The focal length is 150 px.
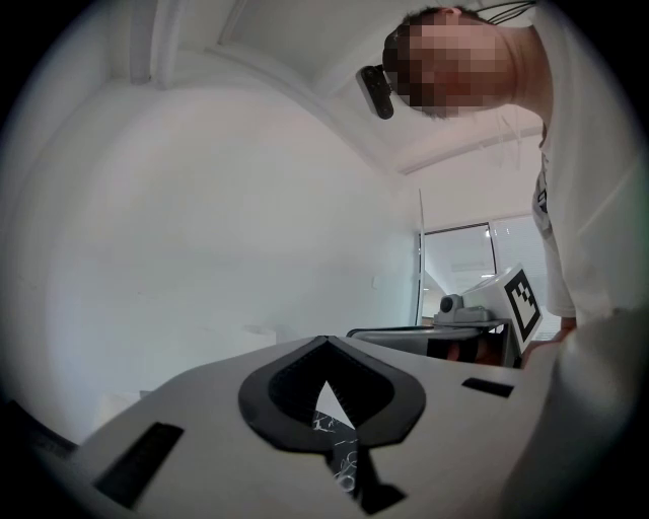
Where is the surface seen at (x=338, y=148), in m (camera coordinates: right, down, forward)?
(0.105, -0.900, 1.060)

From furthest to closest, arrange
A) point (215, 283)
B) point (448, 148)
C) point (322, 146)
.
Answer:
1. point (448, 148)
2. point (322, 146)
3. point (215, 283)

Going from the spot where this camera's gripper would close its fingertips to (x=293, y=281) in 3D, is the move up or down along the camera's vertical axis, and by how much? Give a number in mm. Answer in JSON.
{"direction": "down", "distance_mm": 49}

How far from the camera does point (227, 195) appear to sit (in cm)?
57.4

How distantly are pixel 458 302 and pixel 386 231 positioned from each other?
1.33 m

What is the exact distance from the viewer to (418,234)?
1.81m

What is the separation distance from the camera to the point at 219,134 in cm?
53.1

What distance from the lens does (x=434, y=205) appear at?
5.626 ft

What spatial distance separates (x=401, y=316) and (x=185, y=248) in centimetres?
165.2

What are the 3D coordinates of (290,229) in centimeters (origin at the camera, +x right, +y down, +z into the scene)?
(-17.6, -16.0, 76.2)

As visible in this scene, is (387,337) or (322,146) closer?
(387,337)

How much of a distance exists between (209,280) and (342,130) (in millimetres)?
1836

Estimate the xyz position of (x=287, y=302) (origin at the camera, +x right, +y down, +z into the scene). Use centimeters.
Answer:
(-18.2, 20.3, 71.5)

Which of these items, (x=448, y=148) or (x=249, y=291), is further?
(x=448, y=148)

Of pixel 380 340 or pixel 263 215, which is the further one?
pixel 263 215

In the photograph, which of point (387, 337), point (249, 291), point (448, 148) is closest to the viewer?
point (387, 337)

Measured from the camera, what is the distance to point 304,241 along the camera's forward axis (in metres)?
0.81

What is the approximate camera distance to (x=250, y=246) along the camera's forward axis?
0.63 m

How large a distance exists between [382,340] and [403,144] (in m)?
2.52

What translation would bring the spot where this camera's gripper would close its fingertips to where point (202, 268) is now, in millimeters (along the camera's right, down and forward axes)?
(-485, -25, 392)

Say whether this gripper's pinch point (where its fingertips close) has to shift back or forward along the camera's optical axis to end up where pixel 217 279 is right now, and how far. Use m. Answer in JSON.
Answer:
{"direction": "forward", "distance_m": 0.425}

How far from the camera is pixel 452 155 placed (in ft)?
4.96

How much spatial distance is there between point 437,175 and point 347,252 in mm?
1974

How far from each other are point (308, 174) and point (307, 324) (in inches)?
34.24

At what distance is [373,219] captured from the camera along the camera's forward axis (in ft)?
4.08

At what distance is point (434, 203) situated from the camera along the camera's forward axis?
5.642 ft

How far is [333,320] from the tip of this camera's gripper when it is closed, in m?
0.82
